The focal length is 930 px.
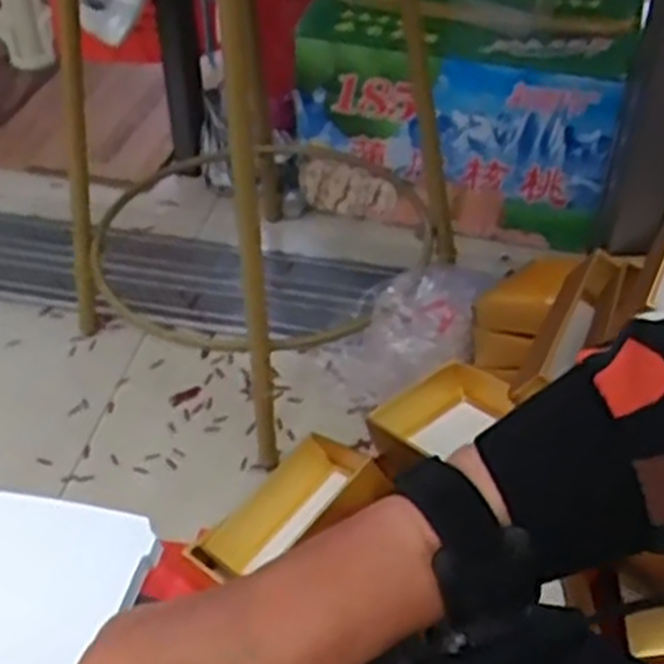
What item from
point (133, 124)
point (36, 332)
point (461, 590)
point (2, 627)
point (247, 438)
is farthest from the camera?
point (133, 124)

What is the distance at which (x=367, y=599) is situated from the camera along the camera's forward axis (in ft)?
1.028

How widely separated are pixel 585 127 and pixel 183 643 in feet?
3.583

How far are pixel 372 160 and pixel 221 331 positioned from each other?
1.130 feet

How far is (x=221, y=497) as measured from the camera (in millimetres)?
1060

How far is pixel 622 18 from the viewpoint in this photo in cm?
134.2

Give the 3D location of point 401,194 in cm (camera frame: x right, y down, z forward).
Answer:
(10.3, -20.2, 138.4)

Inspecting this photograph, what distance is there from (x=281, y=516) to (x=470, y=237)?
0.599 meters

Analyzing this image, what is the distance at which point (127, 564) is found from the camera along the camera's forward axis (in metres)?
0.452

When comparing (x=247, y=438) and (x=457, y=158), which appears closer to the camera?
(x=247, y=438)

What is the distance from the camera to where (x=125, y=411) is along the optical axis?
1163 mm

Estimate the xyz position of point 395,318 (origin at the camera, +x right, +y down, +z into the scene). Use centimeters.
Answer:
(6.9, -1.5, 102.0)

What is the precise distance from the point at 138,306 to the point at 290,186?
0.358 metres

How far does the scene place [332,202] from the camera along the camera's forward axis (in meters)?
1.469

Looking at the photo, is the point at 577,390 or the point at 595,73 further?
the point at 595,73

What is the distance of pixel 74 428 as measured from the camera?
113.7cm

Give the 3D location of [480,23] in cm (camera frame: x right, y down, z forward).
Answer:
(20.6, -42.6, 131.5)

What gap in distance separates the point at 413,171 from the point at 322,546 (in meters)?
1.063

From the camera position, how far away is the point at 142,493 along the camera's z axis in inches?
42.01

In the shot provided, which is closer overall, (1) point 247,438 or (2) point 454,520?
(2) point 454,520

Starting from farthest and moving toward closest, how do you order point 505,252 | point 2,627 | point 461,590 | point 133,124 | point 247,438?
point 133,124, point 505,252, point 247,438, point 2,627, point 461,590

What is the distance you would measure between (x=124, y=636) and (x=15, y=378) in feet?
3.065

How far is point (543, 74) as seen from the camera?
1.230 metres
